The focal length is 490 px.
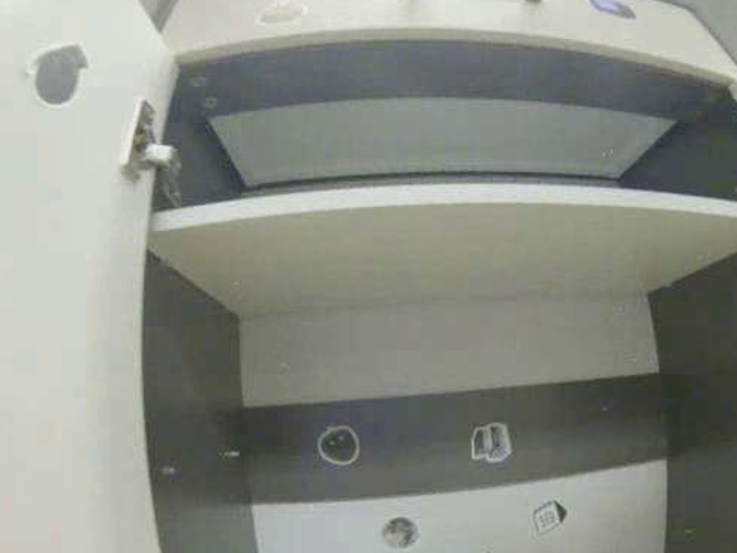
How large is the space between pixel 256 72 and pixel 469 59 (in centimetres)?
16.7

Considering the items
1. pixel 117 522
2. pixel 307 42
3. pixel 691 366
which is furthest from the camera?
pixel 691 366

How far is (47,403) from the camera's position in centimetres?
15.9

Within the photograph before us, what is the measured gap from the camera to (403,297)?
516mm

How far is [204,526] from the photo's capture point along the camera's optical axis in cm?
32.0

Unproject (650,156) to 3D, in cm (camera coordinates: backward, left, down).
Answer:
(-49.8, -33.6, -18.5)

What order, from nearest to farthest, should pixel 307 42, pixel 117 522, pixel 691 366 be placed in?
pixel 117 522 < pixel 307 42 < pixel 691 366

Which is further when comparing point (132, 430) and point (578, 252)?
point (578, 252)

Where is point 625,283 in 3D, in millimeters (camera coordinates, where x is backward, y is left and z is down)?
(-495, -293, -3)

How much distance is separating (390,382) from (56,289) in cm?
40.2

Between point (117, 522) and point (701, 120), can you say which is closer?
point (117, 522)

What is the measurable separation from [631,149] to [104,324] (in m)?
0.57

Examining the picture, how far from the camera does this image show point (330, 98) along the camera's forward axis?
404mm

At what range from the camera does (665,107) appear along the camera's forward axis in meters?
0.39

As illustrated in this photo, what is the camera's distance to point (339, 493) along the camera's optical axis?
47.9 cm

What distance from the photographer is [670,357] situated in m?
0.49

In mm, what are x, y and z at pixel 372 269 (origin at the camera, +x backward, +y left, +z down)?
(-418, -3, -8)

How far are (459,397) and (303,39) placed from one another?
0.43 m

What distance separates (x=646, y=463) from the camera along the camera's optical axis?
46.9cm

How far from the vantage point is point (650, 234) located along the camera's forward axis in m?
0.35

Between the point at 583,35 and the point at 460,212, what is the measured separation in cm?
21.0

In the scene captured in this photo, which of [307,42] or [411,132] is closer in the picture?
[307,42]

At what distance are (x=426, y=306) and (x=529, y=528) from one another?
0.32 m
